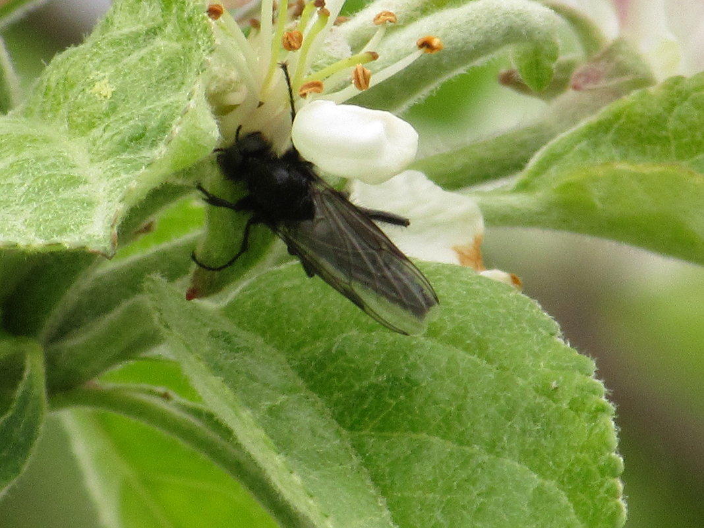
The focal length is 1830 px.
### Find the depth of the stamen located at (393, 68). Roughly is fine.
3 in

